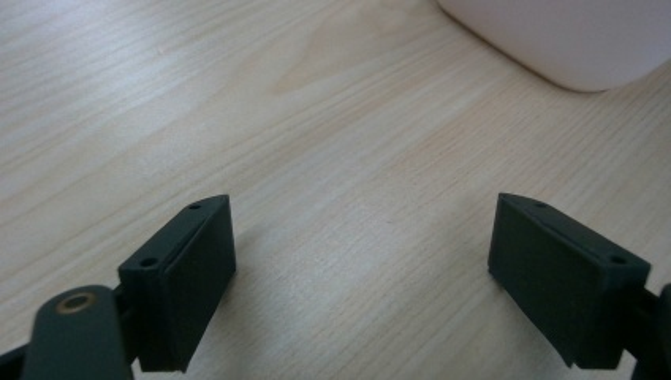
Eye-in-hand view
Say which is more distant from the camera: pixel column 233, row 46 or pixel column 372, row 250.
pixel column 233, row 46
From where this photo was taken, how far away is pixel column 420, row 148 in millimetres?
127
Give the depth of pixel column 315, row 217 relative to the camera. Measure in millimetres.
113
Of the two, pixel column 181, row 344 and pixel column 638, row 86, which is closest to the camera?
pixel column 181, row 344
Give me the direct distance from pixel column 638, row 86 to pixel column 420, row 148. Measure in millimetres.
103
